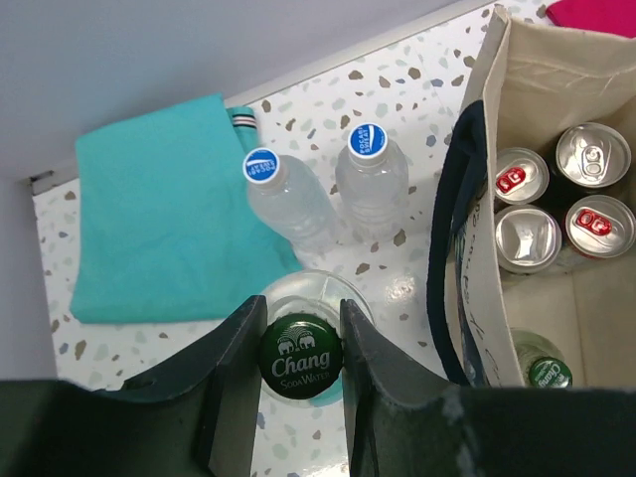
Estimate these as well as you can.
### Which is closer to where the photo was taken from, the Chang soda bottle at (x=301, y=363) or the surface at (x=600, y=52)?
That would be the Chang soda bottle at (x=301, y=363).

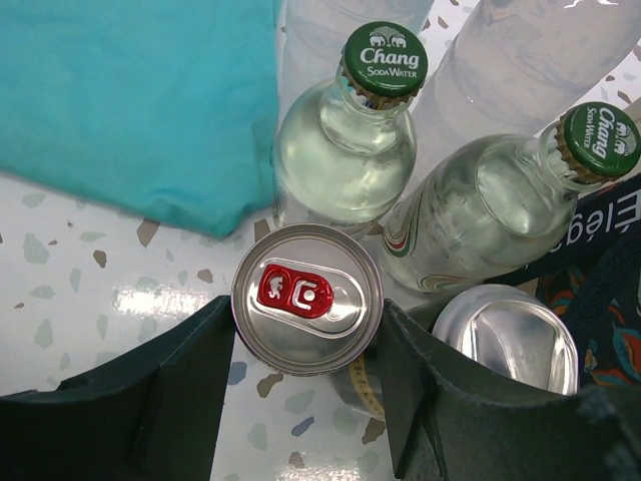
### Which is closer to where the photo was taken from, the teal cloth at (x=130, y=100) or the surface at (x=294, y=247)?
That would be the surface at (x=294, y=247).

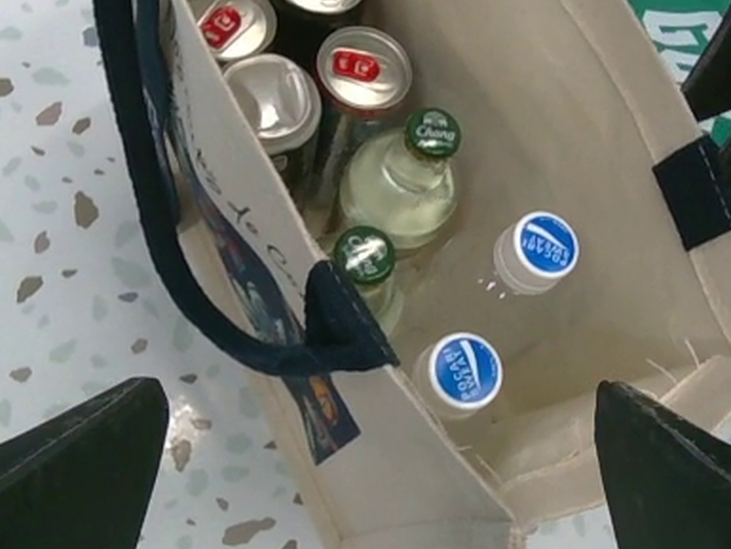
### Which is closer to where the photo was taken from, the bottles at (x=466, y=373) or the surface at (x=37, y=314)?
That would be the bottles at (x=466, y=373).

